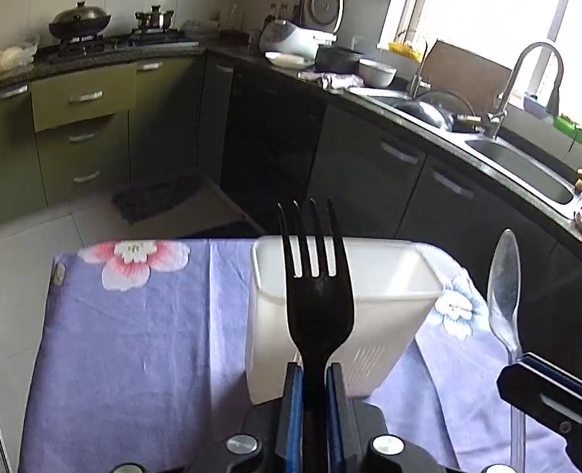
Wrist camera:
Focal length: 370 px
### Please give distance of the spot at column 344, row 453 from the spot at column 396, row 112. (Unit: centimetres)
Close to 108.1 cm.

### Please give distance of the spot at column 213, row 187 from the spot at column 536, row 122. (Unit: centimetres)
Close to 158.8 cm.

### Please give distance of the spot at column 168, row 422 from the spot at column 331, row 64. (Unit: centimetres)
Close to 137.5 cm.

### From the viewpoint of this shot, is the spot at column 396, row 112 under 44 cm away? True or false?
false

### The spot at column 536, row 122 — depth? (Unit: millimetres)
The spot at column 536, row 122 sits about 1075 mm away.

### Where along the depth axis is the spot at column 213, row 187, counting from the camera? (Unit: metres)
About 1.959 m from the camera.

